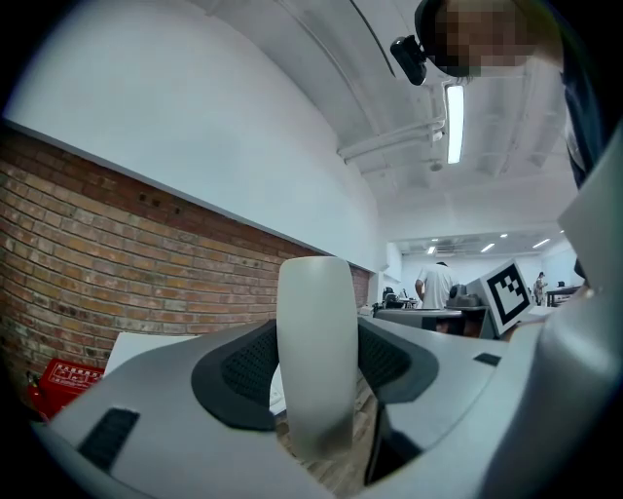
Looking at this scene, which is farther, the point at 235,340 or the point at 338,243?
the point at 338,243

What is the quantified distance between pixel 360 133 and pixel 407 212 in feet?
6.114

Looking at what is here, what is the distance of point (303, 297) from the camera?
0.082 meters

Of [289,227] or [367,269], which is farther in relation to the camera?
[367,269]

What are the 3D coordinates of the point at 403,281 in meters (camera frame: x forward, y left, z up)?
(6.023, -4.114, -1.514)

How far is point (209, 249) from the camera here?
70.6cm

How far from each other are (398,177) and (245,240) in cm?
295.8

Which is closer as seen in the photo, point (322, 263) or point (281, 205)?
point (322, 263)

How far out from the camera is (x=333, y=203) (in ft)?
4.968

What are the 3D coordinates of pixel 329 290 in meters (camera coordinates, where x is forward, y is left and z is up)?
(0.084, -0.009, -0.025)

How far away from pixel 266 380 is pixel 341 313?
0.061m

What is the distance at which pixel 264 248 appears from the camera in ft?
3.266

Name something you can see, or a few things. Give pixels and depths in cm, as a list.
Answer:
- handset (314, 352): 7.1 cm

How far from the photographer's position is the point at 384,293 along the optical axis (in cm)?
335.9

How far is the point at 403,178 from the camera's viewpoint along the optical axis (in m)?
2.489

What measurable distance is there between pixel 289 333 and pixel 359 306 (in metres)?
2.599

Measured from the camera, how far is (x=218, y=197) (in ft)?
2.060

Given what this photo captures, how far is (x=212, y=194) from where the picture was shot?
605 millimetres
